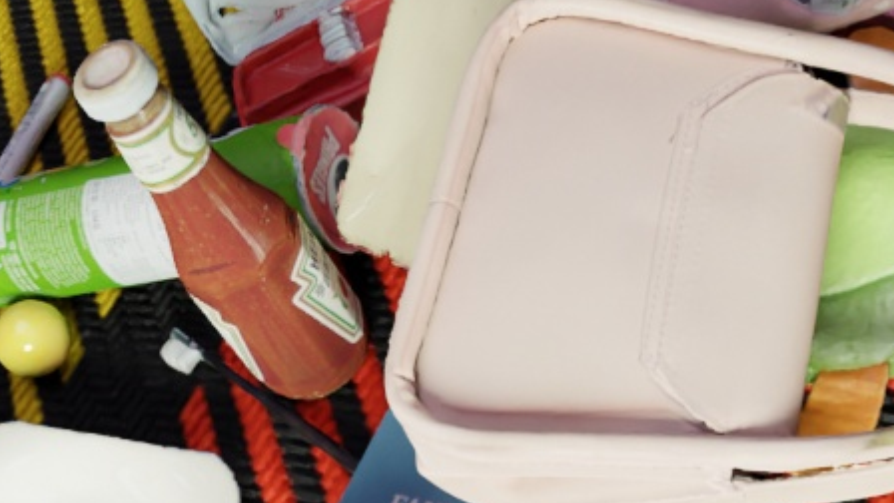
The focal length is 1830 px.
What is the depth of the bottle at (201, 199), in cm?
80.8
